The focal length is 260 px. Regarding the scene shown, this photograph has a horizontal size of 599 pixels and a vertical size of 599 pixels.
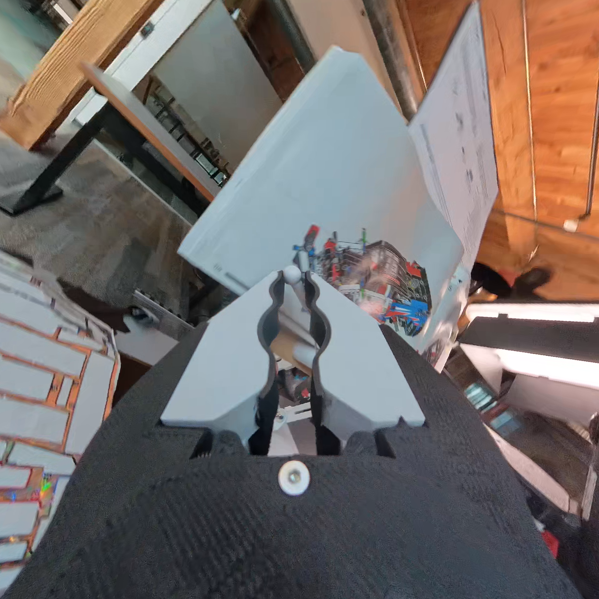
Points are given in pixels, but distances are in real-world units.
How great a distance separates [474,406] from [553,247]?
14.359ft

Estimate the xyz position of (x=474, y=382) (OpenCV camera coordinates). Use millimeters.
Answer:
(388, 182, 588)

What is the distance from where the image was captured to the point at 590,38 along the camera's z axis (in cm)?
192.0

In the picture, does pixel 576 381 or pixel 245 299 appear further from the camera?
pixel 576 381

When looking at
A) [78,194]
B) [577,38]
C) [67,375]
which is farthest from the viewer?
[577,38]

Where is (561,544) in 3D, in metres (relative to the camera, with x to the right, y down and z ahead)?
(0.173, 0.161, 0.176)

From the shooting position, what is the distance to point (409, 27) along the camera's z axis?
2.973 meters

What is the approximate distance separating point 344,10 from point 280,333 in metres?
4.048

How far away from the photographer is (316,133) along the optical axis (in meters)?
0.178

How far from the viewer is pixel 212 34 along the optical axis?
2576 mm

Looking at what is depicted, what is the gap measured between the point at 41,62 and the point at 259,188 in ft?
7.554

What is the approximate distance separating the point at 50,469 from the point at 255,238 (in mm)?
190

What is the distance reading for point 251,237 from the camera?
16.3cm

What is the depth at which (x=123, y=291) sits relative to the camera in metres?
1.463

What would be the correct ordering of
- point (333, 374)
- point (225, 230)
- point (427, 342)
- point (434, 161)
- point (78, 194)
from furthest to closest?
point (78, 194) > point (427, 342) > point (434, 161) > point (225, 230) > point (333, 374)

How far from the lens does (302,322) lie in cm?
19.1

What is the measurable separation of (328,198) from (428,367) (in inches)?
5.73

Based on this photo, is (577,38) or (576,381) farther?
(577,38)

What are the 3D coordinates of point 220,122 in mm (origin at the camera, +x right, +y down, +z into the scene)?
(-897, -2021, 2953)

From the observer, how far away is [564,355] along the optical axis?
382 mm

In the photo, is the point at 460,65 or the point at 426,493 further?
the point at 460,65

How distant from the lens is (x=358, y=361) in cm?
8.1

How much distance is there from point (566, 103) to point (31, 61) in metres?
5.242
